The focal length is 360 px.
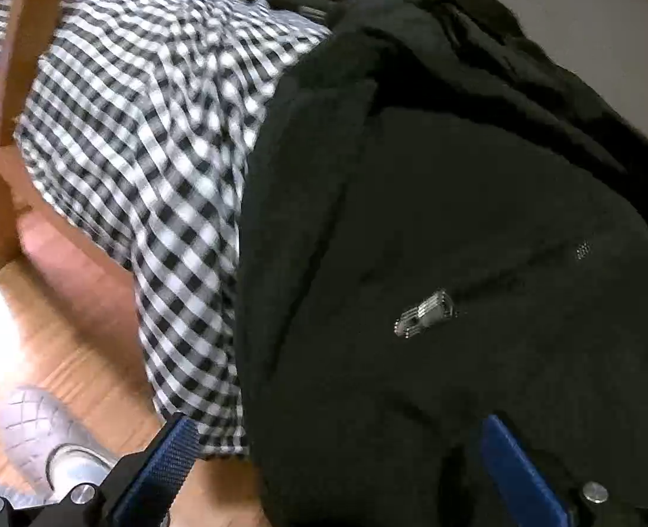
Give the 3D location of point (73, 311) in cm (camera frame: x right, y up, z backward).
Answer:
(-46.0, -6.7, -54.6)

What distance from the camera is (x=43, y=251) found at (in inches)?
23.90

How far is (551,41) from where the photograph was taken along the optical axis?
1.123 metres

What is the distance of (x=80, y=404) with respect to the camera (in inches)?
17.38

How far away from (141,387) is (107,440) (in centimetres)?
10.3

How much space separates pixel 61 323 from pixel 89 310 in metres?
0.061

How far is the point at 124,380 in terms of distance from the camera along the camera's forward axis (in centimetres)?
49.8

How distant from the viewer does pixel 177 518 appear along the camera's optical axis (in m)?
0.379

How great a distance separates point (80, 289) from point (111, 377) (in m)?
0.204

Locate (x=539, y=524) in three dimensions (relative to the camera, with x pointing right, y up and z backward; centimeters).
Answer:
(4.7, -5.4, -5.3)

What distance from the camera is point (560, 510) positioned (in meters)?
0.049

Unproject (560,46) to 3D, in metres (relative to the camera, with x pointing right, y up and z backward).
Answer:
(0.975, 0.996, -1.117)

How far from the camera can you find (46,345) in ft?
1.582

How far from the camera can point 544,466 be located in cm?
6.5

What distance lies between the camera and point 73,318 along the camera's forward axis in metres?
0.537

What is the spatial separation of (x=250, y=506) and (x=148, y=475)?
46.9 centimetres
